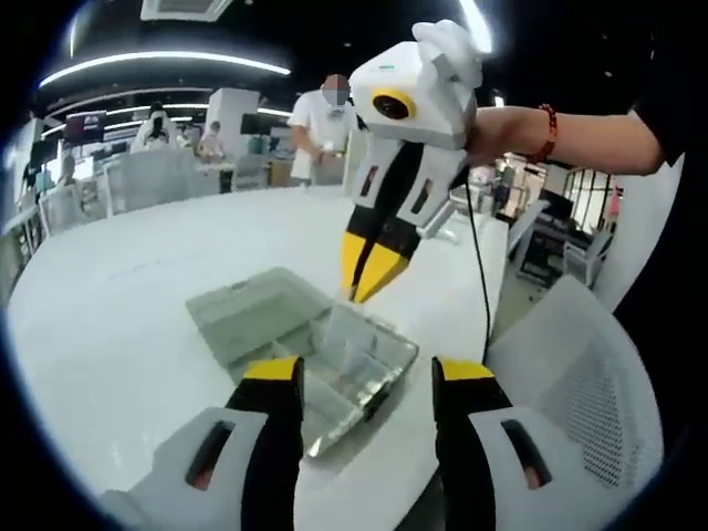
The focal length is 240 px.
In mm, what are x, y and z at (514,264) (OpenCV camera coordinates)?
(2074, 111, 2770)

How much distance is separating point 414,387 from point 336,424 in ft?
0.386

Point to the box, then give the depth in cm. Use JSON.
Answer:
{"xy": [381, 370], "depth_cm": 20.0}

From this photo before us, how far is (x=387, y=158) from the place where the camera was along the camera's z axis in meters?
0.164

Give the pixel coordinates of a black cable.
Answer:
(482, 277)

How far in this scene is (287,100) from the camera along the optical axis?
3785 mm

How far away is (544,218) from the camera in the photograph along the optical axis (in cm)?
261.6

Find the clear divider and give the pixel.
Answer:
(351, 335)

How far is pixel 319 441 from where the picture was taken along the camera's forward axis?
0.424 feet

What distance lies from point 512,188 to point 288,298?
5176 mm

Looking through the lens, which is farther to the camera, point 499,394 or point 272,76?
point 272,76

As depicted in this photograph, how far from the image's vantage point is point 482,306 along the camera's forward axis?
0.414 meters

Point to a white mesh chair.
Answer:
[582,388]

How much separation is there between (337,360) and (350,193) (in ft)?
3.541

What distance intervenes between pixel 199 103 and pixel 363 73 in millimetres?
5593

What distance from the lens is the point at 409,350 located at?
233 millimetres

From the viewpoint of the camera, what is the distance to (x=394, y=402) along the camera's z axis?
21.4 centimetres

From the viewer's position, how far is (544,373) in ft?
0.555

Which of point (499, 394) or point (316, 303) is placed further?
point (316, 303)

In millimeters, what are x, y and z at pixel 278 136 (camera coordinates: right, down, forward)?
(-1585, -2206, 3706)

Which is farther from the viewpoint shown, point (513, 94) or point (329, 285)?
point (513, 94)
